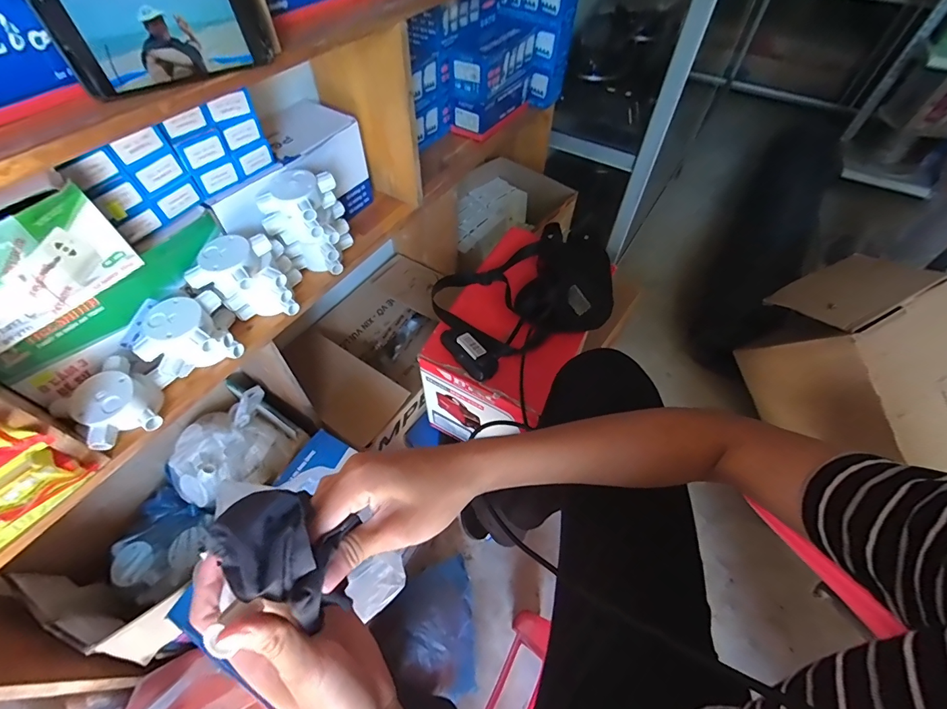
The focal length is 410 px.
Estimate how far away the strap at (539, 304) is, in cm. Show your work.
Endpoints: (441, 343), (609, 259)
True span ~ 33.2 cm
Apparent span = sqrt((609 - 441)**2 + (343 - 259)**2) = 188 px
Depth = focal length * true span / apparent span = 410 * 33.2 / 188 = 72.4 cm
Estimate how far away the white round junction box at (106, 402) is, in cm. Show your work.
Endpoints: (87, 446), (160, 387)
True span ~ 11.0 cm
Apparent span = sqrt((160 - 87)**2 + (446 - 387)**2) = 94 px
Depth = focal length * true span / apparent span = 410 * 11.0 / 94 = 48.0 cm
